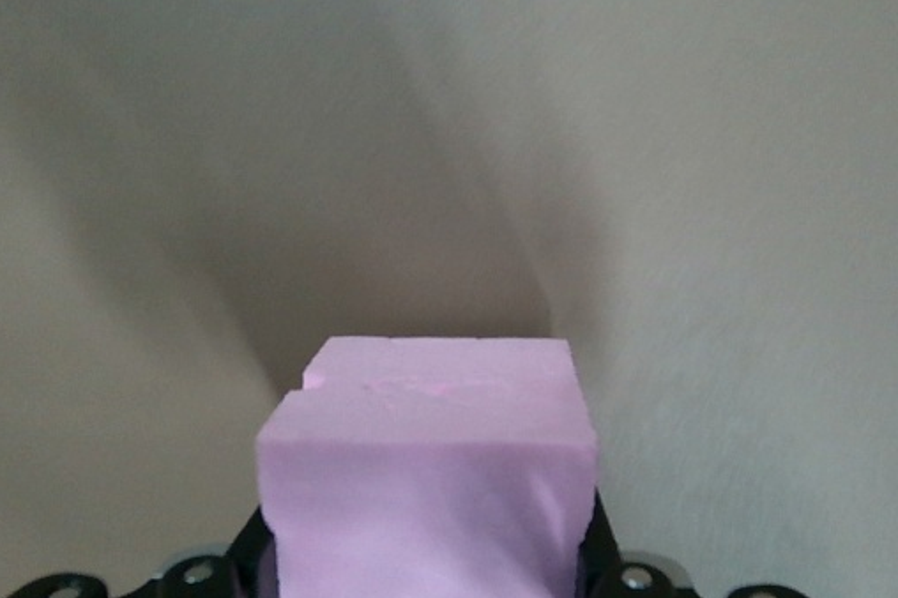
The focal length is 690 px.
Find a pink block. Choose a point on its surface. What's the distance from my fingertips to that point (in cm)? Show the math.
Where the fingertips would meet: at (436, 534), depth ~ 16.4 cm
Pink block: at (428, 466), depth ~ 12.1 cm
Forward = object depth - fingertip depth = 12.1 - 16.4 = -4.3 cm
Right of the fingertips ~ 0.1 cm
Down from the fingertips ~ -2.8 cm
Distance = sqrt(forward**2 + right**2 + down**2) = sqrt((-4.3)**2 + 0.1**2 + (-2.8)**2) = 5.1 cm
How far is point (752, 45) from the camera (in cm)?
16.9
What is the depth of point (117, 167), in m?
0.185
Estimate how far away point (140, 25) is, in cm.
17.7
